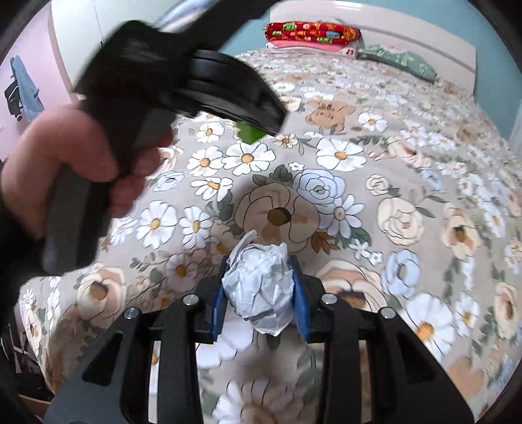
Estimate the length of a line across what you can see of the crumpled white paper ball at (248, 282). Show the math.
True size ~ 3.6 cm
Edge pixels: (221, 282), (294, 284)
Size in pixels = sqrt((294 - 221)**2 + (284 - 282)**2) = 73 px
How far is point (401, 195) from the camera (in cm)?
20.6
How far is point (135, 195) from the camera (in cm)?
9.7
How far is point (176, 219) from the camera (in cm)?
22.5
